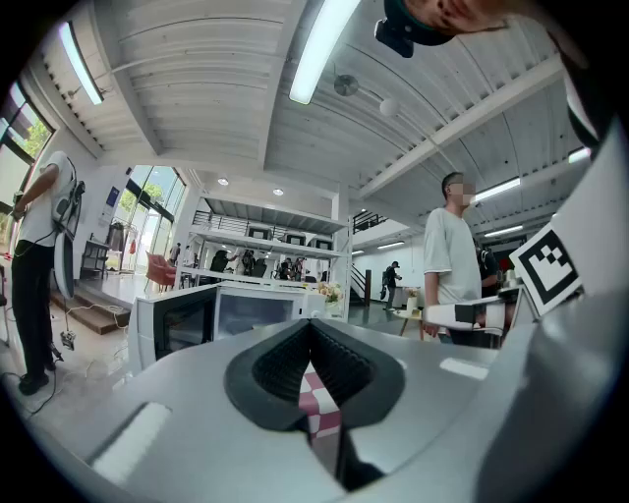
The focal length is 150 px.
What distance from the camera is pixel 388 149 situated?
1774mm

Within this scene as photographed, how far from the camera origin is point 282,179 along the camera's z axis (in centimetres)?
231.0

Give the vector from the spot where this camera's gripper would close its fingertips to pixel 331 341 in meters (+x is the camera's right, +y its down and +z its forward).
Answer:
(0.003, 0.003, -0.031)

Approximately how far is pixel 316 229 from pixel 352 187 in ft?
4.156

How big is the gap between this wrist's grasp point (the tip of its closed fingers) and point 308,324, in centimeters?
1.6

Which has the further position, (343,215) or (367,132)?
(343,215)

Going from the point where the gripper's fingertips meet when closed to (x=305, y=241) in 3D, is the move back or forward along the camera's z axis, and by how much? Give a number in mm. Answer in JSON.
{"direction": "forward", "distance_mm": 1819}

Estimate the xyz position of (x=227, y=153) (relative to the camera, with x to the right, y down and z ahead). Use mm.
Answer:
(-1407, -1532, 2012)

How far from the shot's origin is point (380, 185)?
228.3cm

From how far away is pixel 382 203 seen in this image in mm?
3030

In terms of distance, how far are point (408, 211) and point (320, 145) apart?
2.709 metres

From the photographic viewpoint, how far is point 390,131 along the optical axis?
1.480m

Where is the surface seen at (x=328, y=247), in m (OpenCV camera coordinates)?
(0.219, 0.009, 2.031)

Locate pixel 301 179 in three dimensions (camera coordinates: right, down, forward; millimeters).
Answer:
(-199, -1155, 2412)

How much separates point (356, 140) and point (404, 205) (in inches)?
82.06

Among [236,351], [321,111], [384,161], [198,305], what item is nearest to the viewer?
[236,351]

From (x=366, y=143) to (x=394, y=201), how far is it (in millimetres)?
1681

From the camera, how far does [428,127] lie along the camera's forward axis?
1.218 m

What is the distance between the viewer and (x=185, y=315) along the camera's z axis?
0.827 feet

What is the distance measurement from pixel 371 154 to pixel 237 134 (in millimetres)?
1967

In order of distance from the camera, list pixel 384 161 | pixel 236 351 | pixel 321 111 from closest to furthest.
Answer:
pixel 236 351, pixel 321 111, pixel 384 161

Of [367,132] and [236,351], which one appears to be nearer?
[236,351]

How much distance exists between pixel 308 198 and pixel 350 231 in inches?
99.81

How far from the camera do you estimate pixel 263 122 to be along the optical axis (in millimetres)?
1342

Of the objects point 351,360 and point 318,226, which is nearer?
point 351,360

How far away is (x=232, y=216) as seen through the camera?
6.443 feet

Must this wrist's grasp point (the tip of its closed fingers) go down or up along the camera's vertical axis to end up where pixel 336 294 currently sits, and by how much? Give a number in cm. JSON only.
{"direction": "down", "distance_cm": 18.6}
